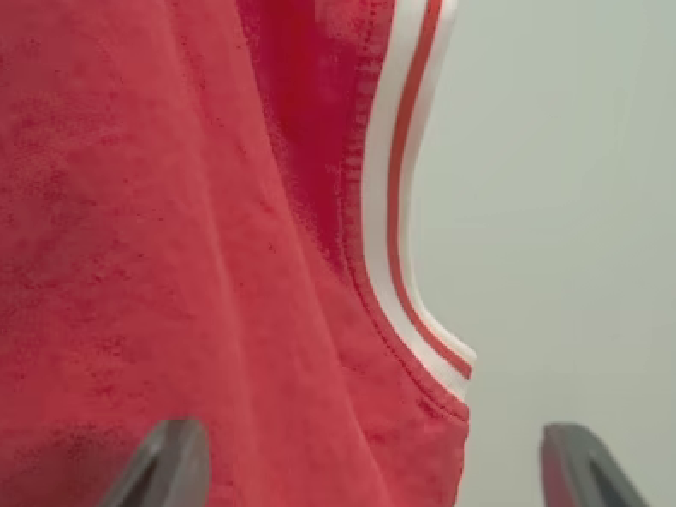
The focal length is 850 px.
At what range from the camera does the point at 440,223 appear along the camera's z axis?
868 mm

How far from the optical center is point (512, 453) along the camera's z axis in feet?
2.885

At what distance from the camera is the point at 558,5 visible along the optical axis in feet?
2.560

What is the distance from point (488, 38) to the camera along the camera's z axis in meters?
0.813

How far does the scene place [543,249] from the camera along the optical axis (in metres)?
0.826

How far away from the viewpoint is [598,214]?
31.42 inches
